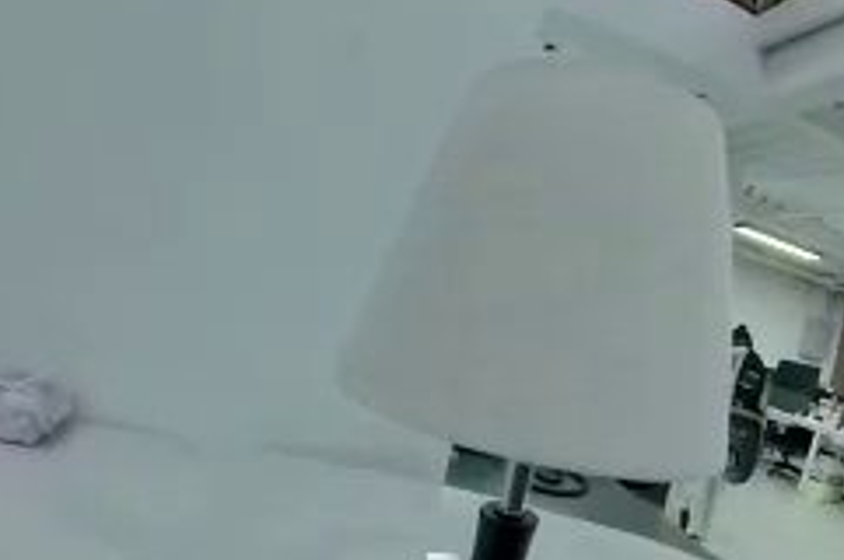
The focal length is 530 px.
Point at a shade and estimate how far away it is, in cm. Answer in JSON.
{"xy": [544, 281], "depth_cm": 20.4}
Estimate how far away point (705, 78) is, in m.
2.470
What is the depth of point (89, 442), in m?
0.564
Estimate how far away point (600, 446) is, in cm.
19.5
